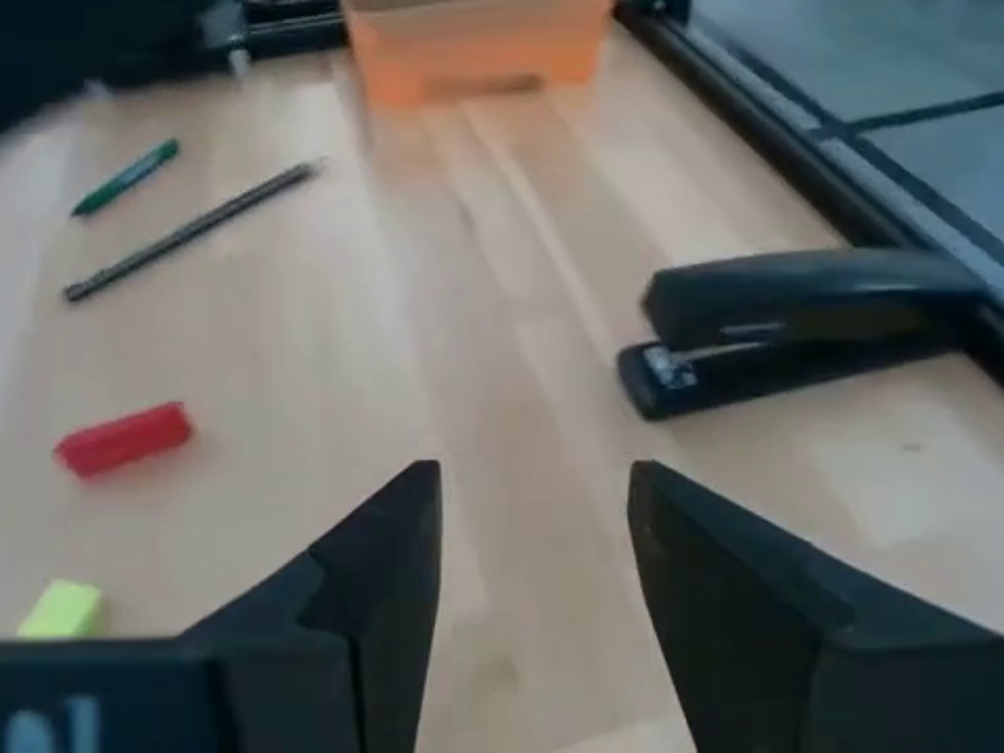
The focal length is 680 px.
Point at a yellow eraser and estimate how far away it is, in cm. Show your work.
Pixel: (63, 615)
Edge pixels: (34, 608), (101, 608)
Size in the image = 101 - 34 = 67 px
True size ≈ 2.3 cm
Depth = focal length × true size / size in the image = 680 × 2.3 / 67 = 23.3 cm
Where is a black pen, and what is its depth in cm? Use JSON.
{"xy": [78, 291], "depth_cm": 35.4}
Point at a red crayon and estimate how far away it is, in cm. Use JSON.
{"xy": [147, 431], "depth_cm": 28.1}
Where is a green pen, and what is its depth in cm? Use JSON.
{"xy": [101, 197], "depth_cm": 41.0}
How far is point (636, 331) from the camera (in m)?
0.326
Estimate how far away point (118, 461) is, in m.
0.283
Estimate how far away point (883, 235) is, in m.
0.346
